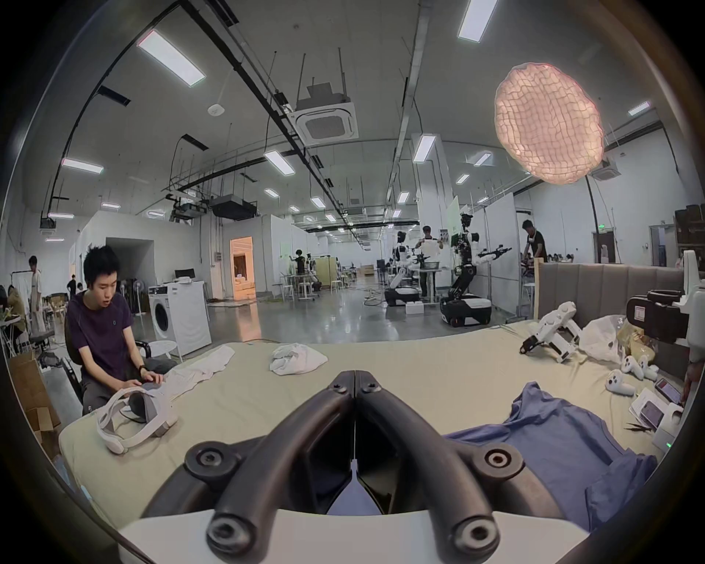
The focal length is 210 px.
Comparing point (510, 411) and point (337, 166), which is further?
point (337, 166)

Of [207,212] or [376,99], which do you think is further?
[207,212]

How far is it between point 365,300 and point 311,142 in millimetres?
3663

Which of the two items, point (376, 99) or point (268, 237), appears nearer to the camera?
point (376, 99)

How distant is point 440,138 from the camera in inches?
204.50

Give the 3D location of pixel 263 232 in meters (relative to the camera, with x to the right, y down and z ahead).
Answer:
(-3.144, -1.732, 6.730)

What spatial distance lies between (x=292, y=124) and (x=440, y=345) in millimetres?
3581

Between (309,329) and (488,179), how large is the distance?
8.505 metres

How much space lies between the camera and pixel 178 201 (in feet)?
16.308

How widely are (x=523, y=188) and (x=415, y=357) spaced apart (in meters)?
8.505

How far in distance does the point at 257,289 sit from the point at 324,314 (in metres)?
3.939

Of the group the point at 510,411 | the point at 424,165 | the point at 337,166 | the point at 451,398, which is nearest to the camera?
the point at 510,411

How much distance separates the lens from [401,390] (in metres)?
0.590

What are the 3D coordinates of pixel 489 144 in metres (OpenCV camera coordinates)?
(4.685, -4.717, 5.074)

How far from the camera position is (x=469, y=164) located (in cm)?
587.4

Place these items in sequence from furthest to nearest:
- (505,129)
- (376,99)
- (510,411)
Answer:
(376,99), (505,129), (510,411)

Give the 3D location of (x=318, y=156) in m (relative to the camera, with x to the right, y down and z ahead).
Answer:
(-1.162, -4.319, 6.225)

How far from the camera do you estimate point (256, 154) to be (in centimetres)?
509.0

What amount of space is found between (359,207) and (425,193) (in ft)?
9.623

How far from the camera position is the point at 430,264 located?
13.430 feet

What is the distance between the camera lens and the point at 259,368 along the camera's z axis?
783mm

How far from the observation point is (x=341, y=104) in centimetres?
229.4

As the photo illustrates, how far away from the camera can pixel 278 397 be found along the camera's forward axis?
57.4cm
